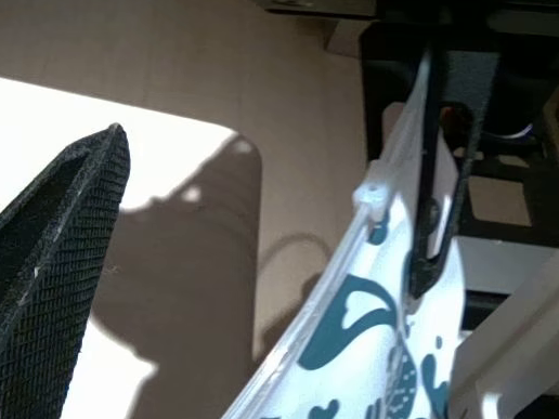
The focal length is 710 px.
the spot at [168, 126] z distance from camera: 44.6 centimeters
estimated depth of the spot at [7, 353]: 8.2 centimeters
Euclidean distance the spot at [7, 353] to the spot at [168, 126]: 37.2 centimeters
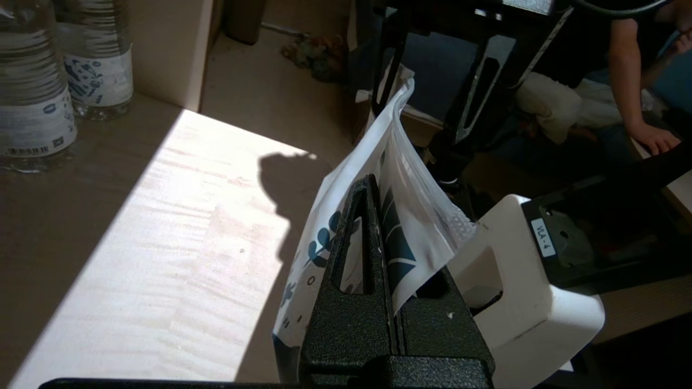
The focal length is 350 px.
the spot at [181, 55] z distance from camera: 38.3 centimeters
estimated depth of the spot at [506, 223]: 36.8 centimeters
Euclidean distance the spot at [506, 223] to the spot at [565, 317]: 10.7 centimeters
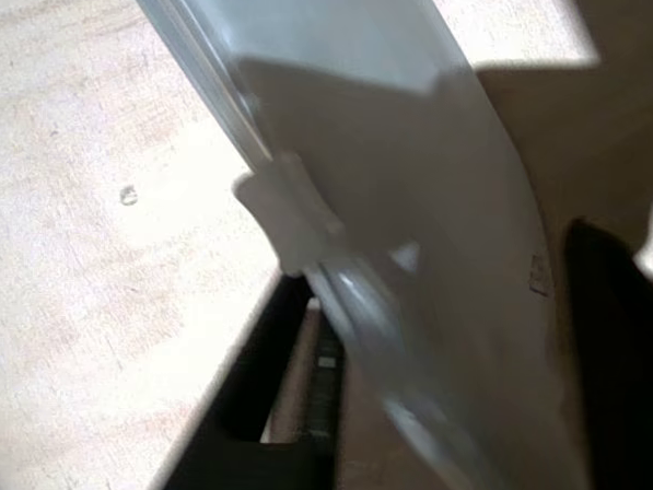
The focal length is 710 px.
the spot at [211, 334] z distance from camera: 18.4 centimeters
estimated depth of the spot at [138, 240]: 18.5 centimeters
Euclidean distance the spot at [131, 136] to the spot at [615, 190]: 12.0 centimeters
